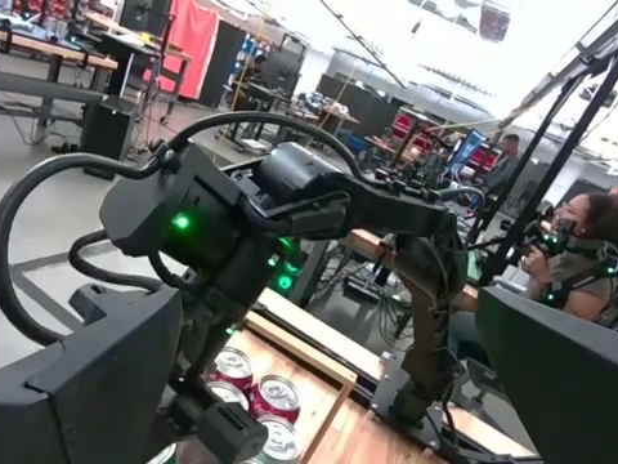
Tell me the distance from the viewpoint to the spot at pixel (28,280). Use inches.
Roughly 75.6in
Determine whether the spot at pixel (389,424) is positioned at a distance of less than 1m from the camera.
Yes
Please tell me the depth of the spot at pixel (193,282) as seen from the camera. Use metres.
Roughly 0.292m
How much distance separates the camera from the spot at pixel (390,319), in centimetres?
Roughly 273.4cm
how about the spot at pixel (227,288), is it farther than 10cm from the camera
Yes
